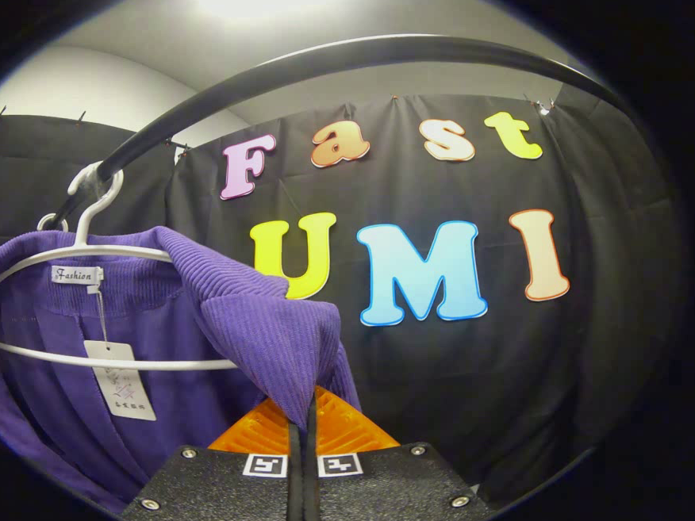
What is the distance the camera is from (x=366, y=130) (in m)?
0.877

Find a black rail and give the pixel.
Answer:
[301, 59]

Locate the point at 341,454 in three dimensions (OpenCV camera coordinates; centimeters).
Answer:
(0.2, 7.6, 6.3)

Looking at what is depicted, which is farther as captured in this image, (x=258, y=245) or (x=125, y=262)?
(x=258, y=245)

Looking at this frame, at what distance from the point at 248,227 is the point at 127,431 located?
36.22 inches

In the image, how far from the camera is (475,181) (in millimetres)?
709

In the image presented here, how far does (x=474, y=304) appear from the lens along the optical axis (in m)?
0.619

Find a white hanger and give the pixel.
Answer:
[82, 235]

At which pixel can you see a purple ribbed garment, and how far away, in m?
(236,320), 0.112 m

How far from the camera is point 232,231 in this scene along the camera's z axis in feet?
3.132

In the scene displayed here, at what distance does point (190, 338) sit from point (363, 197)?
0.750 m

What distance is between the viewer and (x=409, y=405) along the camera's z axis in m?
0.590

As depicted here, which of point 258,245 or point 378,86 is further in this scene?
point 378,86

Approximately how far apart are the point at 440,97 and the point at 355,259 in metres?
0.895

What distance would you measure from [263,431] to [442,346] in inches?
25.03

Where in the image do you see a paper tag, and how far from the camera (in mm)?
(117, 380), 114 mm

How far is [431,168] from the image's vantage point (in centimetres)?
76.3

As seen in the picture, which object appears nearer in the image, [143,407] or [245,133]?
[143,407]

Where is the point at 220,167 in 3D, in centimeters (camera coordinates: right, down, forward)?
(-57.5, -51.1, 101.3)

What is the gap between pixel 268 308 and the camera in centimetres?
12.2

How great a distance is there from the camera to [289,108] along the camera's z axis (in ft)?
7.516
